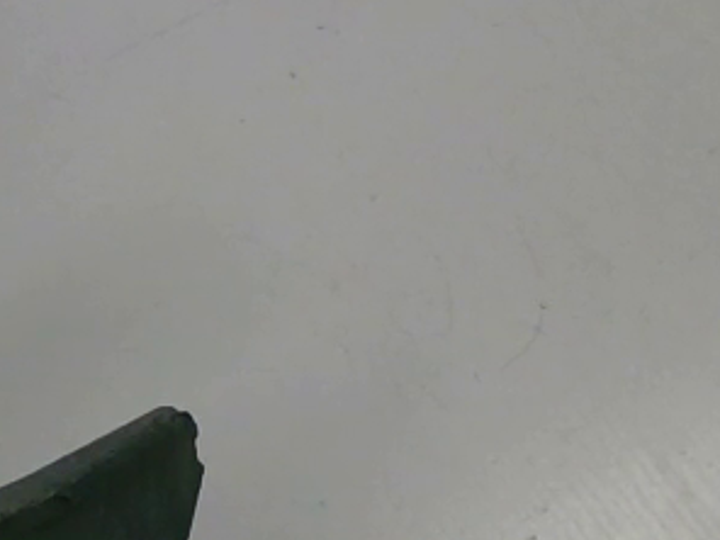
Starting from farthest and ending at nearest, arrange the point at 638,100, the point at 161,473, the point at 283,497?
the point at 638,100 > the point at 283,497 > the point at 161,473

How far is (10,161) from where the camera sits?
15.68 inches

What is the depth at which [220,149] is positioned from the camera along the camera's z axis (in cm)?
39.7

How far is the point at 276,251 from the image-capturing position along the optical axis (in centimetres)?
37.8

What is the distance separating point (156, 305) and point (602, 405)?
171 millimetres

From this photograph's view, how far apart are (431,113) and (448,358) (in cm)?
10.8

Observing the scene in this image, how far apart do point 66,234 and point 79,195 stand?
0.68 inches

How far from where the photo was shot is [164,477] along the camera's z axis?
0.136m

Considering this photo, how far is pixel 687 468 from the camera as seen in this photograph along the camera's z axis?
1.103 ft

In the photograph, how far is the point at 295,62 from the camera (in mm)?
413

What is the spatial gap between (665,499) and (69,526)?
0.272 meters

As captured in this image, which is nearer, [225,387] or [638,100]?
[225,387]

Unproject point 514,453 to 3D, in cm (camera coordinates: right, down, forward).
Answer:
(5.6, 6.7, 34.2)

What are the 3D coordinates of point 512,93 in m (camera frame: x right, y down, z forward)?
(0.065, -0.075, 0.404)

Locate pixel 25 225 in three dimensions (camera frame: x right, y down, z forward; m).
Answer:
(-0.127, -0.017, 0.386)

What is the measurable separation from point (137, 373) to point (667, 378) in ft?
0.647

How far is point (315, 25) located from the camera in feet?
1.381

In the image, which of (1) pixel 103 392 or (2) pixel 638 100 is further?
(2) pixel 638 100

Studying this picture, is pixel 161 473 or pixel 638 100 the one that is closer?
pixel 161 473

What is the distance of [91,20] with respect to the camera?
42.6cm

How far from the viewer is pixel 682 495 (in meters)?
0.332

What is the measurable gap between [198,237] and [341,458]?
10.5 cm

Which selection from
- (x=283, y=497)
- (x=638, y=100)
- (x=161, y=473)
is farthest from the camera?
(x=638, y=100)
